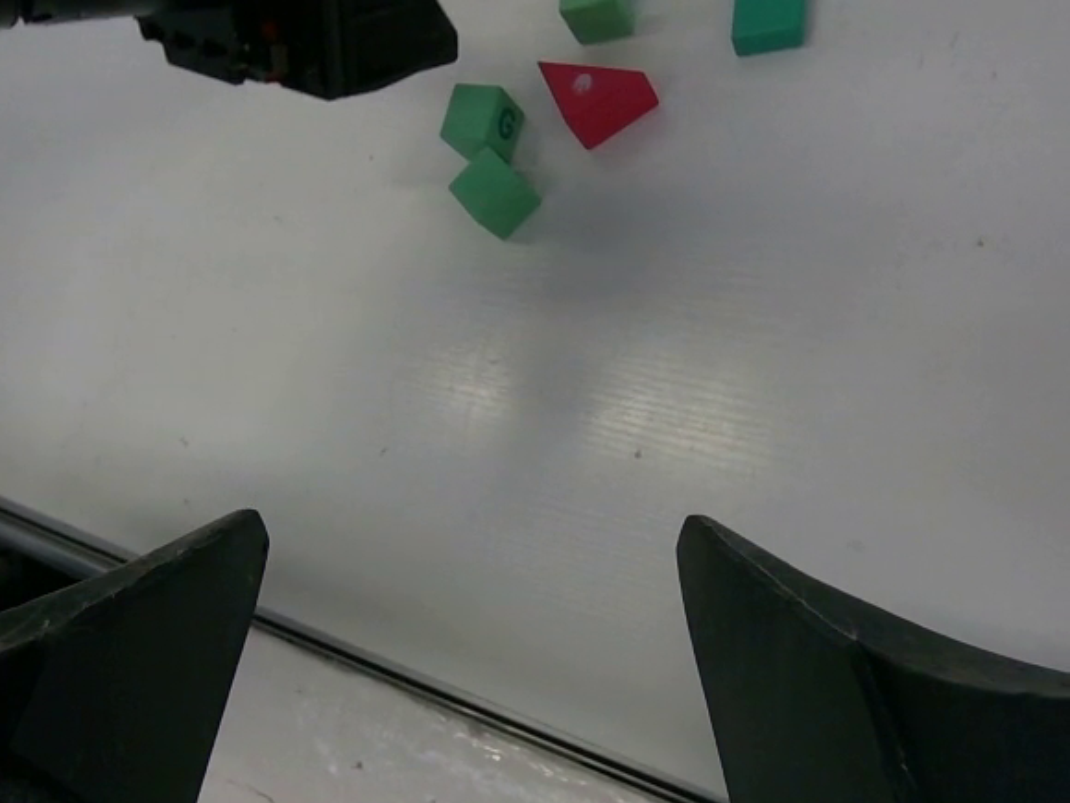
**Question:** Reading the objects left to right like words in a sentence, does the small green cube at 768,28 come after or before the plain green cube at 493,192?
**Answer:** After.

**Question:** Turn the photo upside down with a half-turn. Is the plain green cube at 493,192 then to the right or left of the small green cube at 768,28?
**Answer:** Right.

